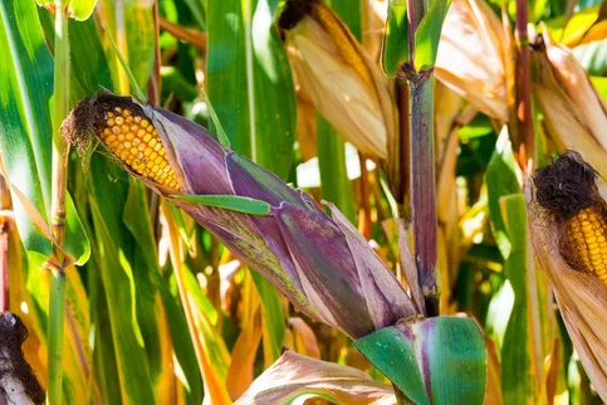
i need the depth for the dried brown husk at (339, 77)
In centimetres, please. About 134.6 cm.
Estimate the camera's range to the corn husk at (260, 235). In centimetres, please. About 93.8 cm.
how far is the corn husk at (260, 235) from the dried brown husk at (339, 77) in real life
In centimetres, please. About 43.2 cm.
Give me the direct distance from the point at (3, 115) to the point at (91, 297). In centimetres, please. About 29.6 cm.
Order the point at (573, 262) and the point at (552, 118) by distance to the camera: which is closest? The point at (573, 262).
The point at (552, 118) to the point at (573, 262), how far? In centimetres, please. About 33.3 cm.
Depth reading at the point at (91, 297)? In centimetres, please. About 127.6 cm.
Tell me the distance from the viewpoint to the point at (3, 115). In centimetres, please. About 102.2 cm.
